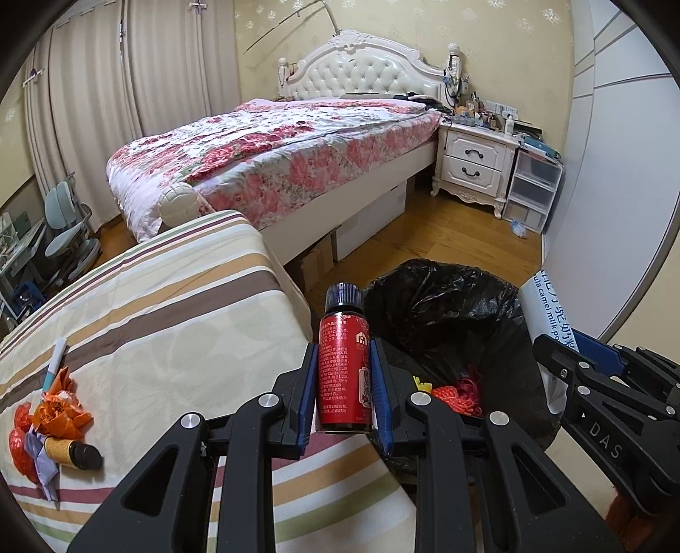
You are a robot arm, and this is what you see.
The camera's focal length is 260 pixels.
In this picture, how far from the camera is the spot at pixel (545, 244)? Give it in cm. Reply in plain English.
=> Along the camera's viewing axis, the spot at pixel (545, 244) is 129.2 cm out.
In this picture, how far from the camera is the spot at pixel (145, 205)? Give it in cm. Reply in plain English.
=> The spot at pixel (145, 205) appears at a camera distance of 46.5 cm.
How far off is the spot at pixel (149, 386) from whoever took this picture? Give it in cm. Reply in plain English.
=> The distance from the camera to the spot at pixel (149, 386) is 14.4 cm.
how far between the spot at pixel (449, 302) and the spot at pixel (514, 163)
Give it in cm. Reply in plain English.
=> In the real scene, the spot at pixel (449, 302) and the spot at pixel (514, 163) are separated by 155.8 cm, point to point.
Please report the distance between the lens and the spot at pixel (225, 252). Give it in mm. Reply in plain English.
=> Looking through the camera, the spot at pixel (225, 252) is about 259 mm away.
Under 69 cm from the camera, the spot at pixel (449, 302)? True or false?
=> True
